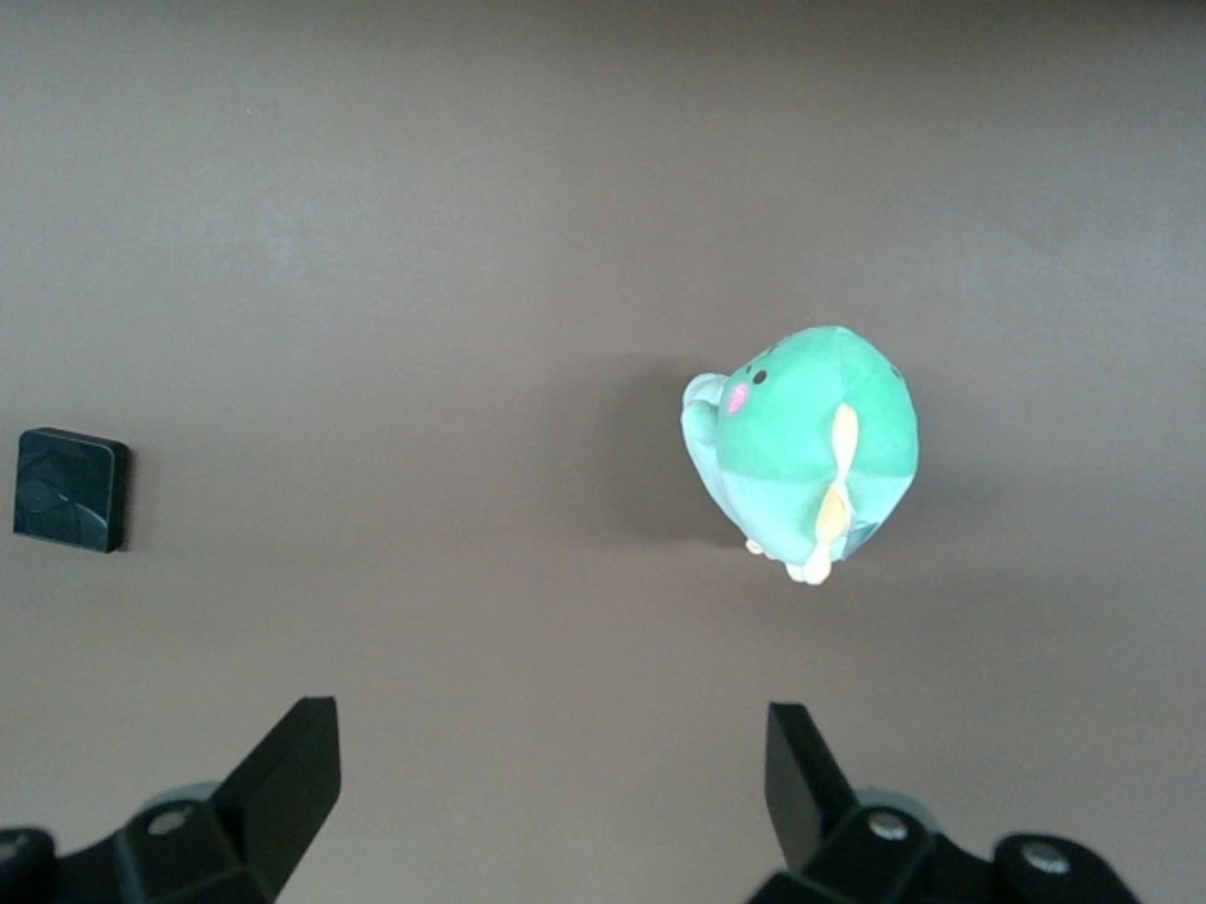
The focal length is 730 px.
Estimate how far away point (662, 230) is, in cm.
50.8
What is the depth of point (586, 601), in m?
0.554
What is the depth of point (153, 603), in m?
0.566
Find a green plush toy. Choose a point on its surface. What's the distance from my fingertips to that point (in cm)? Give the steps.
Where the fingertips would meet: pixel (559, 720), depth ≈ 16.4 cm
Green plush toy: pixel (801, 441), depth ≈ 35.2 cm
Ahead = object depth − fingertip depth = 35.2 − 16.4 = 18.8 cm
Right of the fingertips ≈ 10.4 cm
Down from the fingertips ≈ -6.6 cm
Straight-line distance = √(ahead² + right² + down²) = √(18.8² + 10.4² + (-6.6)²) = 22.5 cm
